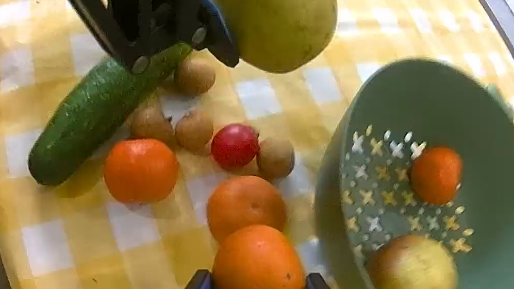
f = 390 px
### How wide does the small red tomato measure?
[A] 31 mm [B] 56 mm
A

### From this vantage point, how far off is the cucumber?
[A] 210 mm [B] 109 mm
A

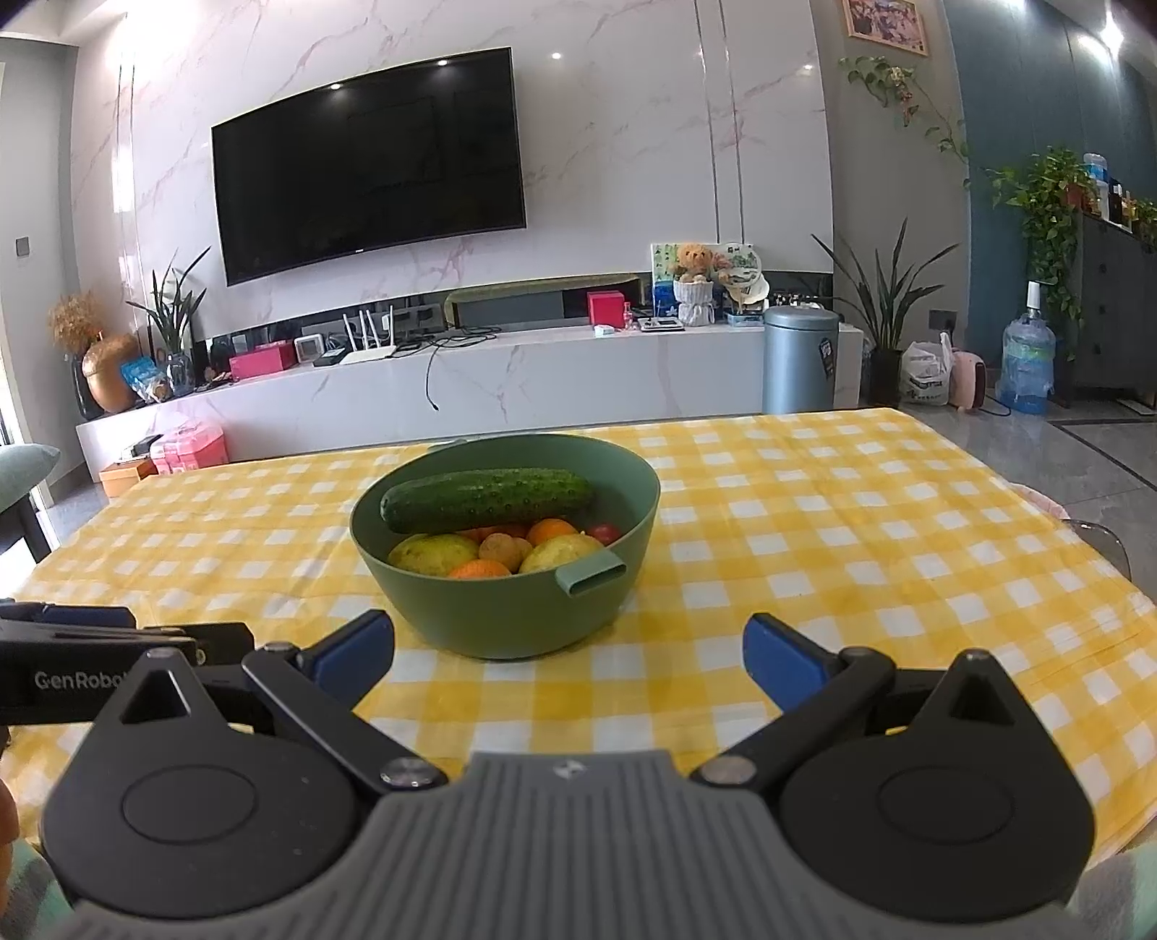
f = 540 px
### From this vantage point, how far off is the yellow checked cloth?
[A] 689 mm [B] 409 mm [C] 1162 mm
B

